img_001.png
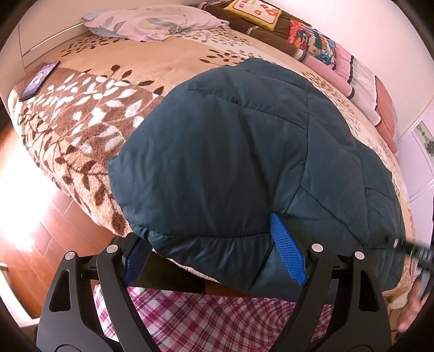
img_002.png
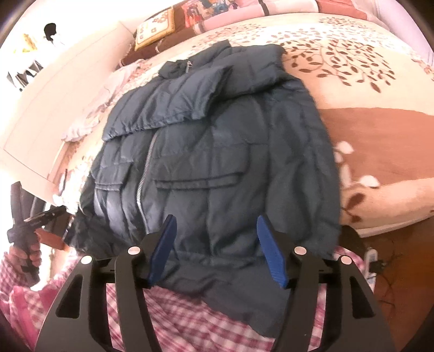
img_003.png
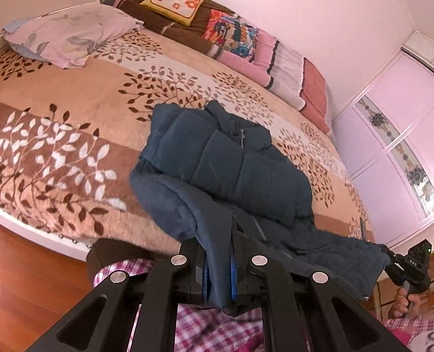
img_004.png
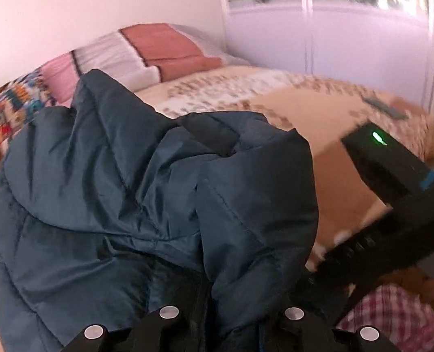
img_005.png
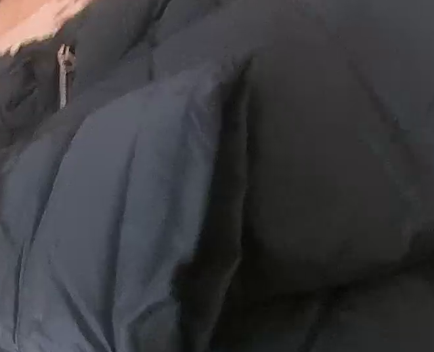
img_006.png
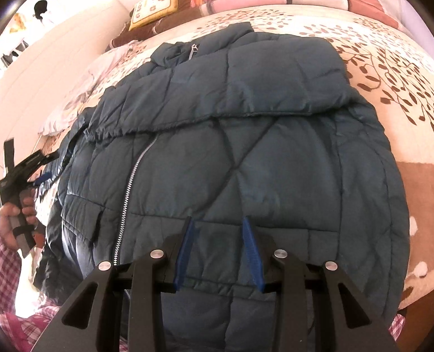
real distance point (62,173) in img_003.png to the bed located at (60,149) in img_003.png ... 0.06 m.
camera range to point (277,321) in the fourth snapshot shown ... 0.07 m.
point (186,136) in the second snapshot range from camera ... 0.26 m.
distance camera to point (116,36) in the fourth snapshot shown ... 1.28 m.
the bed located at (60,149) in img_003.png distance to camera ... 0.28 m.
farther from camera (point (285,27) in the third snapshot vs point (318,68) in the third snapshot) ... Point (318,68) in the third snapshot.
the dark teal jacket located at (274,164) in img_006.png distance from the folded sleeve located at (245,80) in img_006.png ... 0.10 m.
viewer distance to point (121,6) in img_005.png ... 0.31 m.
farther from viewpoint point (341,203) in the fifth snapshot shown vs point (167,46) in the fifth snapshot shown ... Point (167,46) in the fifth snapshot shown.
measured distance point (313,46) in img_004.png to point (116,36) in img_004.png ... 1.29 m.
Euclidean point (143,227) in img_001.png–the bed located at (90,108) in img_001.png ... 0.21 m.
